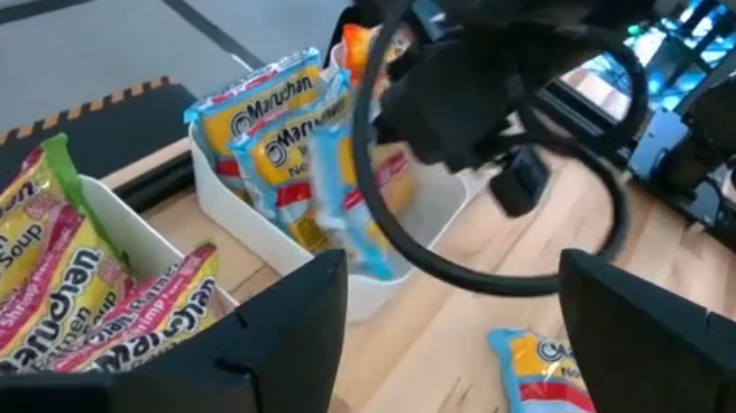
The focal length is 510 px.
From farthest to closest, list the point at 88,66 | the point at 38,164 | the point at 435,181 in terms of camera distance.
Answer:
the point at 88,66, the point at 435,181, the point at 38,164

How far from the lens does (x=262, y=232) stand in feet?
1.269

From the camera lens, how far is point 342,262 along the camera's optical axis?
0.336 feet

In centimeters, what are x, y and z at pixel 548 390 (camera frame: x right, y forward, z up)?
(13.9, 38.3, -14.2)

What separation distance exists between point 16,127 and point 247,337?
1.676m

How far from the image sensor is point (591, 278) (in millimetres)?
88

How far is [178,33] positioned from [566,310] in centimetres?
200.8

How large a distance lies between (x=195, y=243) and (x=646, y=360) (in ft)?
1.259

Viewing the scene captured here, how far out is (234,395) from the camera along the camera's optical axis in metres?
0.056

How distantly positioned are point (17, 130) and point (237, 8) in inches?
38.11

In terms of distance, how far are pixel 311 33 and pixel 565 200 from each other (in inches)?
68.82

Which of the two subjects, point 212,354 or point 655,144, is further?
point 655,144

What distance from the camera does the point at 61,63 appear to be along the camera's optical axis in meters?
1.618

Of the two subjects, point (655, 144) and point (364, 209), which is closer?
point (364, 209)

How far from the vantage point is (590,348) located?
3.53 inches

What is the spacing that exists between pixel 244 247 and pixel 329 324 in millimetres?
344

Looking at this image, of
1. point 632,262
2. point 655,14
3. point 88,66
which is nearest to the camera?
point 655,14

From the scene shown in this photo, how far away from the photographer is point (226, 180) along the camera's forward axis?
38.5 centimetres

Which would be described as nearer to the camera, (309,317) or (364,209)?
(309,317)

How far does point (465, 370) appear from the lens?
1.344 feet

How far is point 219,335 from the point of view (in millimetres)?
70

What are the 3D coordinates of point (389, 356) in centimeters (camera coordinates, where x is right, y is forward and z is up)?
(1.7, 39.9, -11.7)

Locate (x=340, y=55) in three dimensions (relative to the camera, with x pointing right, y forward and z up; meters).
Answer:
(-0.026, 0.489, 0.147)
